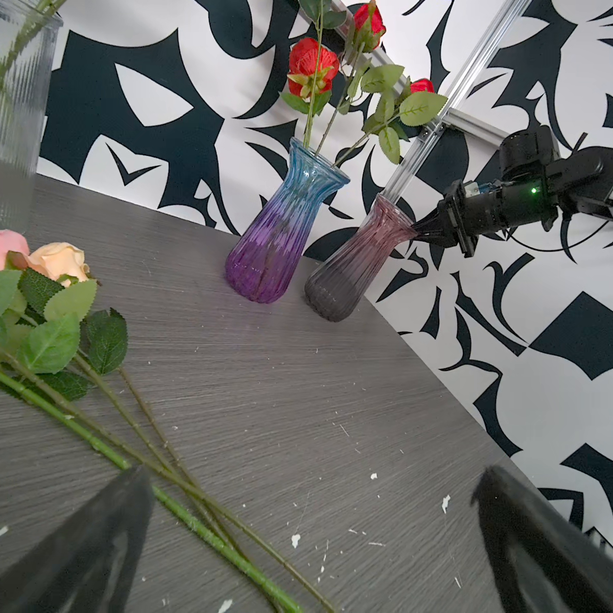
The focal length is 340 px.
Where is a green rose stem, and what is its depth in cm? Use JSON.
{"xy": [33, 399], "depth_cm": 24.4}
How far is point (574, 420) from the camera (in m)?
0.622
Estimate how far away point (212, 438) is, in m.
0.309
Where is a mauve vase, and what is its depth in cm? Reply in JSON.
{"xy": [336, 286], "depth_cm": 64.5}
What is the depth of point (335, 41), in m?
0.625
